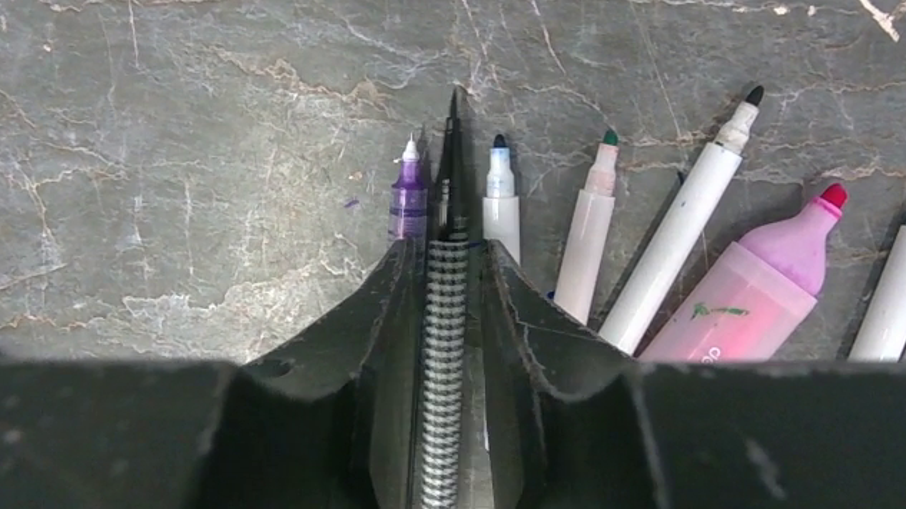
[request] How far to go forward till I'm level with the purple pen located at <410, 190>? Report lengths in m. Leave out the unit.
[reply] 0.014
